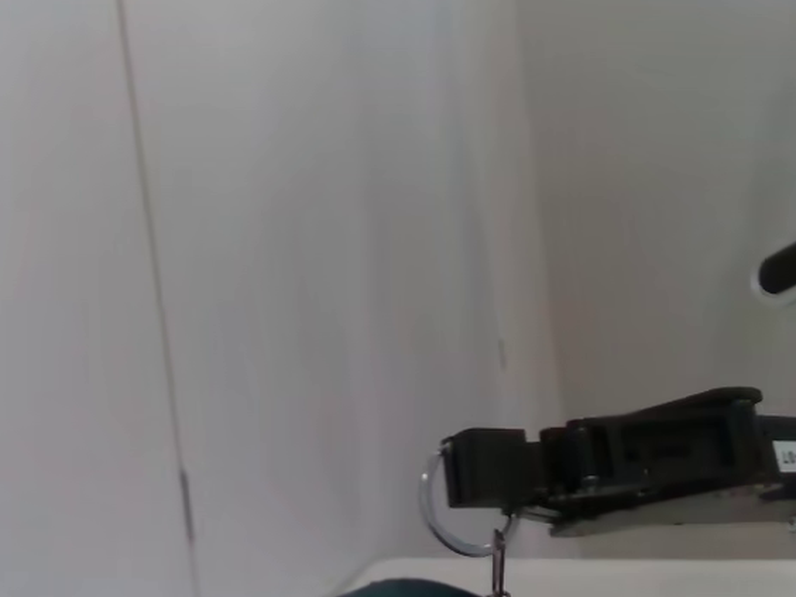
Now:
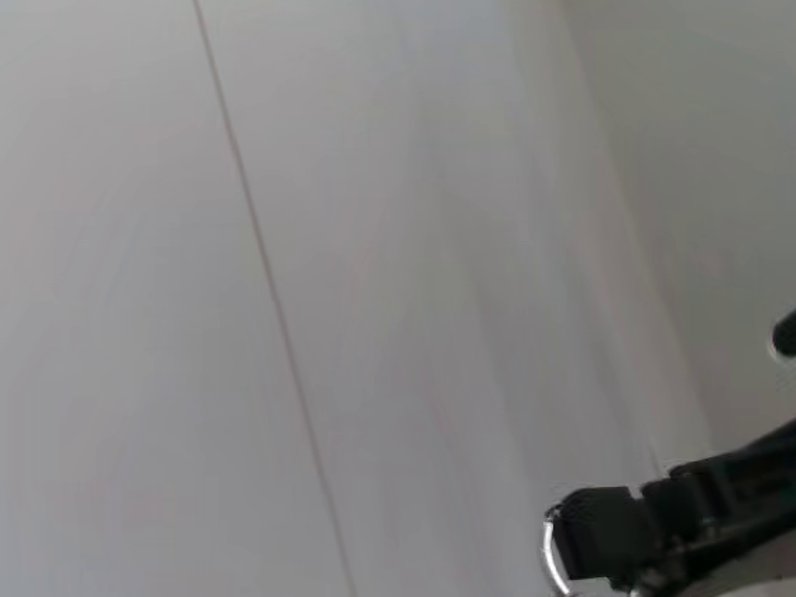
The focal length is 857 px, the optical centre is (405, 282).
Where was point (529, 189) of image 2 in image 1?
[432, 39]
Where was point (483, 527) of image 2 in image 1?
[324, 387]
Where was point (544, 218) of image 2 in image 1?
[441, 74]
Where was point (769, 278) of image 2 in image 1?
[640, 186]
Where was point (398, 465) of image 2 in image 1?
[244, 308]
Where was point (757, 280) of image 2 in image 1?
[628, 185]
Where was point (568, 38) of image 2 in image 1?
out of view
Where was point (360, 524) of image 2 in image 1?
[190, 366]
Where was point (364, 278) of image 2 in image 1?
[239, 89]
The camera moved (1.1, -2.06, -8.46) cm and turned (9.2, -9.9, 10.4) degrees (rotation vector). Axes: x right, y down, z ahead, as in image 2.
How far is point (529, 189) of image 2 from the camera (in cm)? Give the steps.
Same point in image 1: (432, 39)
Lens distortion: small
Without the rotation = (432, 39) rotated by (-9.2, 9.9, -10.4) degrees = (547, 165)
Parallax in y = 165 - 189 = -24 px
Pixels from centre = 165 - 282 = -117 px
Depth = (focal length * move down - pixels from centre * move ahead) / parallax = (857 * (-2.06) - (-117) * (-8.46)) / (-24) = (-1765.42 - 989.82) / (-24) = -2755.24 / (-24) = 114.8 cm
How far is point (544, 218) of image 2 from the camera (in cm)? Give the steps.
Same point in image 1: (441, 74)
Lens distortion: small
Without the rotation = (441, 74) rotated by (-9.2, 9.9, -10.4) degrees = (563, 196)
Parallax in y = 196 - 218 = -22 px
Pixels from centre = 196 - 282 = -86 px
Depth = (focal length * move down - pixels from centre * move ahead) / parallax = (857 * (-2.06) - (-86) * (-8.46)) / (-22) = (-1765.42 - 727.56) / (-22) = -2492.98 / (-22) = 113.3 cm
